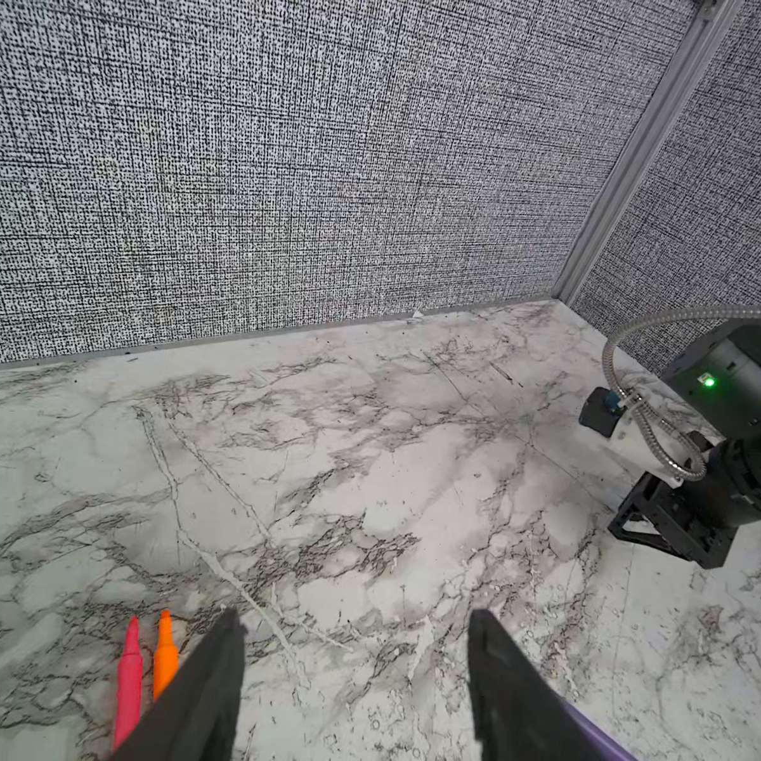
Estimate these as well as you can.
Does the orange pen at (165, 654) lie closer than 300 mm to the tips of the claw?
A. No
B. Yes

B

